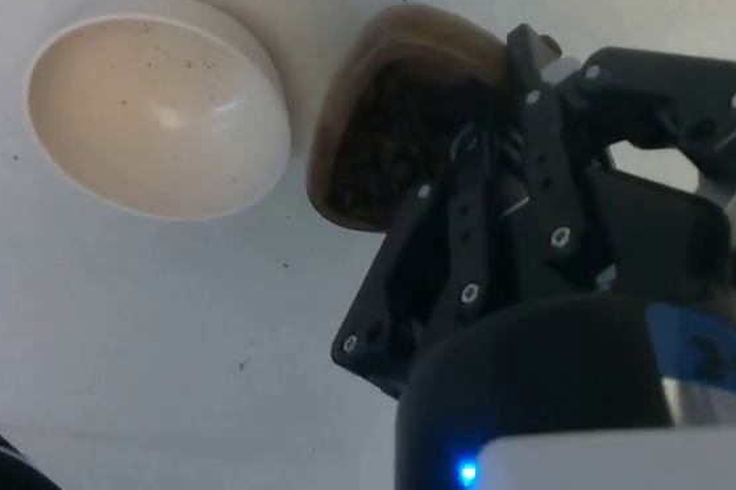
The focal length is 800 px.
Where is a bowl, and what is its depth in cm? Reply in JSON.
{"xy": [154, 107], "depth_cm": 42.0}
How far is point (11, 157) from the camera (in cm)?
45.6
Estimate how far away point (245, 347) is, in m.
0.57
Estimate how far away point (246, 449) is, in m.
0.67
